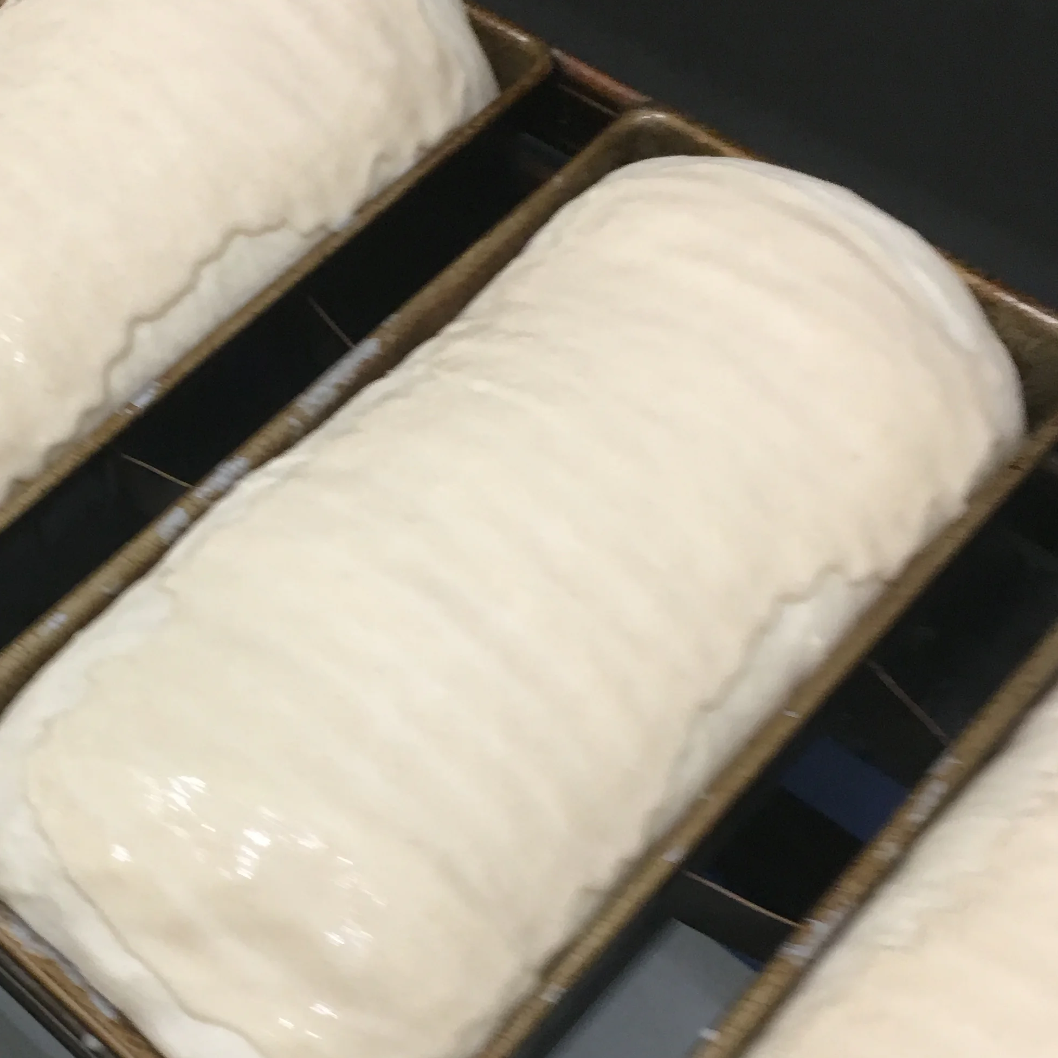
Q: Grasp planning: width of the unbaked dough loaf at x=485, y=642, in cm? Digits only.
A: 11.3
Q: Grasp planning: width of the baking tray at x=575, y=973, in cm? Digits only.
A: 13.8
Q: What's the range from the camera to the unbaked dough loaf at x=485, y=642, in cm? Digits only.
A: 46.5
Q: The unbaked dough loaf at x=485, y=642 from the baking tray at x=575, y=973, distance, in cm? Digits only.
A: 7.2
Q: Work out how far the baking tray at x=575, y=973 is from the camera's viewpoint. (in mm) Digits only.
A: 449
